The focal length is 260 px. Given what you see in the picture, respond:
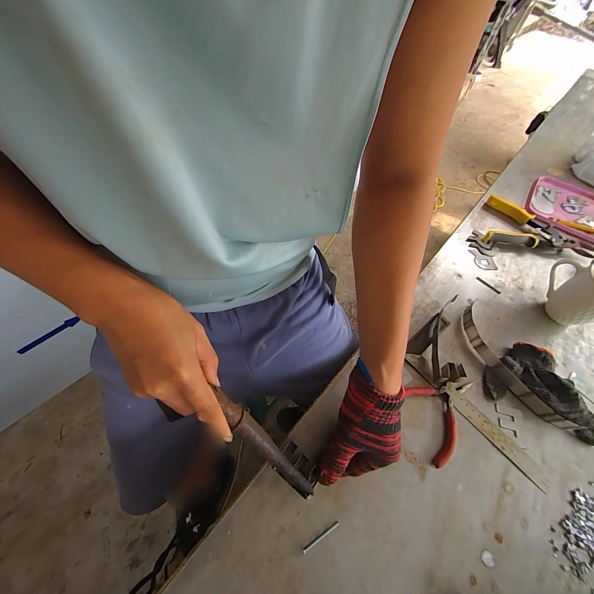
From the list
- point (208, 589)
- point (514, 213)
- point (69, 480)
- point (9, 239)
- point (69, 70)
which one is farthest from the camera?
point (69, 480)

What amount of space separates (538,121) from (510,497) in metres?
2.547

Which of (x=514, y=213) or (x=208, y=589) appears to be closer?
(x=208, y=589)

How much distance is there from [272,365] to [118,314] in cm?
23.9

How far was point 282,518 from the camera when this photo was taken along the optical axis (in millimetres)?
317

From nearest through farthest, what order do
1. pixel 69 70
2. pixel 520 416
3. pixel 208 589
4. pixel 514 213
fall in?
pixel 69 70 < pixel 208 589 < pixel 520 416 < pixel 514 213

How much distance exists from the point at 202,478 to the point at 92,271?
36.99 inches

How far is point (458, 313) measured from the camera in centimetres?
48.9

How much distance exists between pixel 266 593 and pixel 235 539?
0.194 ft

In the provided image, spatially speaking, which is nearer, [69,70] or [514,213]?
[69,70]

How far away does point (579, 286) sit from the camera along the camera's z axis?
1.442 ft

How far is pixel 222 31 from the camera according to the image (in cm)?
13.4

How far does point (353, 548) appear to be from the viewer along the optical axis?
30.4 centimetres

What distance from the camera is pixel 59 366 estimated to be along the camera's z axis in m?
0.966

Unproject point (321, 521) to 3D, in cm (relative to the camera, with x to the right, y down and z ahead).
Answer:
(3.0, 27.0, 31.5)

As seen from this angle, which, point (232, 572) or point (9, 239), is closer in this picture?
point (9, 239)

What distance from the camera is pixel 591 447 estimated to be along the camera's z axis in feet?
1.267

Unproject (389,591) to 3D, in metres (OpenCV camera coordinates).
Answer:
(0.101, 0.324, 0.288)

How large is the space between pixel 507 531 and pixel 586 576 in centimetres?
9.0

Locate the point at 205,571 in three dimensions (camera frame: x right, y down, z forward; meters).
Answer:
(-0.101, 0.303, 0.290)

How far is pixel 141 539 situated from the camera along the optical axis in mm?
851

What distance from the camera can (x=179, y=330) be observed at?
238 millimetres

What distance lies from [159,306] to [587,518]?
0.577 m
